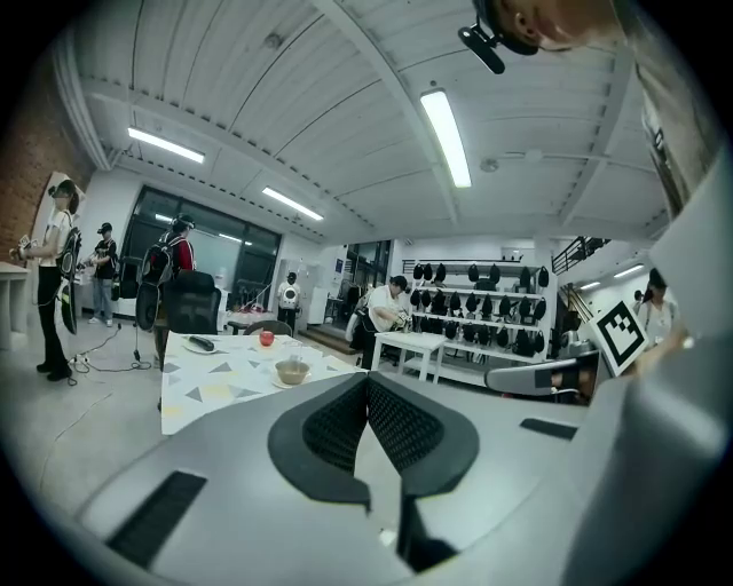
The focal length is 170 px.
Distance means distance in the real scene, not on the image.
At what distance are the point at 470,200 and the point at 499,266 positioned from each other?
3.882 feet

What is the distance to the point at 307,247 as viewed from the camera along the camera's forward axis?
485.2cm

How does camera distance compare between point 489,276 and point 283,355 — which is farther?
point 489,276

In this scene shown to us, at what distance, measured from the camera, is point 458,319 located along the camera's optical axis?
89.76 inches

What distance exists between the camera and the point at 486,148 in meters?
1.36

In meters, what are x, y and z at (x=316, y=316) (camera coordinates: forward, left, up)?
(4.724, 1.341, -0.781)

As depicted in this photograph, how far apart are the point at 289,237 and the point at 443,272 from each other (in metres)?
3.89

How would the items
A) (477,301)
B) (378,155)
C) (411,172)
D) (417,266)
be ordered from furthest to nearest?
(417,266) → (477,301) → (411,172) → (378,155)

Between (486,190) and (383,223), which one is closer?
(486,190)

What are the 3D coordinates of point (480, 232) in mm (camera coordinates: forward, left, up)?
(2789, -2162, 1044)

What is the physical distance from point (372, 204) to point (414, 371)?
10.341 feet

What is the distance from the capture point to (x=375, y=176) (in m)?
2.33

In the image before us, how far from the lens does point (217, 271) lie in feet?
10.32

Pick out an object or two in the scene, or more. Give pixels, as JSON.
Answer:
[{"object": "black chair", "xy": [189, 307]}, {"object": "bowl", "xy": [293, 370]}]

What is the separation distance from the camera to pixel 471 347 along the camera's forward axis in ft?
6.99

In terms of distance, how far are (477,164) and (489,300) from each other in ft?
5.87

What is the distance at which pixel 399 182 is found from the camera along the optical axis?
7.769 ft

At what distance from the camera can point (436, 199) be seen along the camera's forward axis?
8.598 feet
